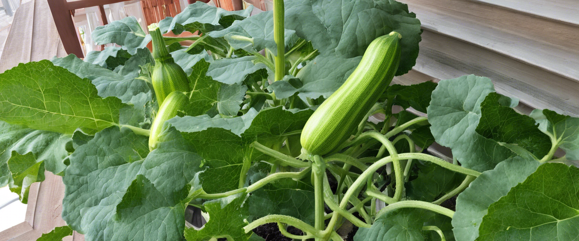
Operator: i wonder if the young zucchini at (352, 98) is wider than 0.03 meters
(Y/N)
Robot: Y
Operator: how long is the young zucchini at (352, 98)
Robot: Approx. 0.202 meters
Operator: how far away is the young zucchini at (352, 98) from the camera in this shot
Robot: Approx. 0.662 meters
